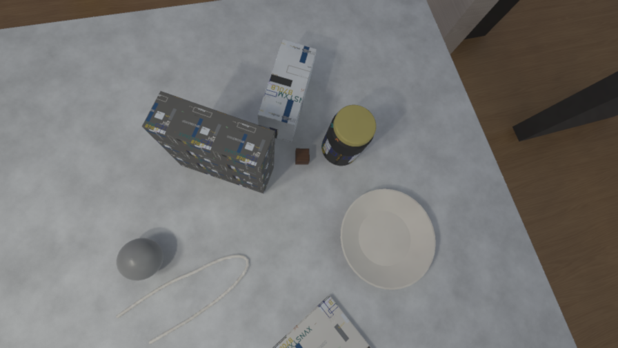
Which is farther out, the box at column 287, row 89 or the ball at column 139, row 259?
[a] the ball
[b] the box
b
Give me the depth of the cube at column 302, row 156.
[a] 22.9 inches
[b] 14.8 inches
a
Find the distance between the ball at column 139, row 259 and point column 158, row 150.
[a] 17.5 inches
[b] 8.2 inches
b
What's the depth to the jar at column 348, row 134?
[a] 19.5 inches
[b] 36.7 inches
a
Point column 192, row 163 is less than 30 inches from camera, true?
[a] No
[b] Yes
b
